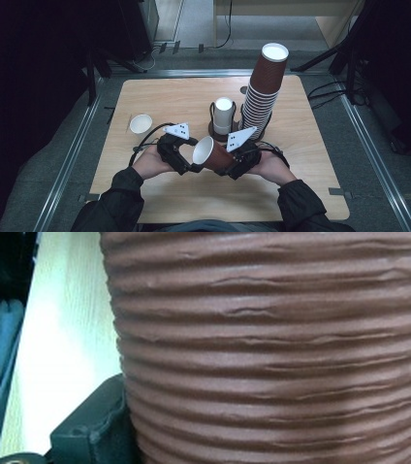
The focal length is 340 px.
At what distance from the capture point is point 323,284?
46mm

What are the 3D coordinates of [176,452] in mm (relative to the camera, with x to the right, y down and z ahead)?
(-5, 19, 61)

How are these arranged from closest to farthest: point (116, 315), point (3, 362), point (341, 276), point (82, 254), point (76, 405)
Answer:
point (341, 276) < point (116, 315) < point (76, 405) < point (3, 362) < point (82, 254)

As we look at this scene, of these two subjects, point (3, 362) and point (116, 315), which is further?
point (3, 362)

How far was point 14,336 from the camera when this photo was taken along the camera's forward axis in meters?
0.260

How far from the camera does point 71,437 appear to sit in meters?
0.064

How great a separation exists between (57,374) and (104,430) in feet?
0.586

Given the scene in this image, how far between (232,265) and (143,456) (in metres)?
0.046

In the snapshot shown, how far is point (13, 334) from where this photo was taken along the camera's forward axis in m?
0.259

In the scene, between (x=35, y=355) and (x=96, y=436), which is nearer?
(x=96, y=436)

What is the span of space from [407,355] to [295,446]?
2.3cm

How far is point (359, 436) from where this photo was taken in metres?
0.052

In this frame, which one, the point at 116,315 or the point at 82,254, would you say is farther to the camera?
the point at 82,254

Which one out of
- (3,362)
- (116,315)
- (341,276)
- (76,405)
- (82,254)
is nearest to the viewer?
(341,276)

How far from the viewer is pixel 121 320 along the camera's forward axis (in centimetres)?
6.6

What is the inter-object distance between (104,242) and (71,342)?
191 mm

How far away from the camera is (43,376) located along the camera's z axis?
0.751ft

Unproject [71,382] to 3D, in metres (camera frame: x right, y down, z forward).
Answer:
(-0.083, 0.023, 0.223)

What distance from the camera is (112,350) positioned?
23.3cm

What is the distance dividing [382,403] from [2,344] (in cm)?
25.6

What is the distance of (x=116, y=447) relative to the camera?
7.1 centimetres

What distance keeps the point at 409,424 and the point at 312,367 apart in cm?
2.4

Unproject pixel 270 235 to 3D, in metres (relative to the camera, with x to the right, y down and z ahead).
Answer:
(0.009, -0.015, 0.045)
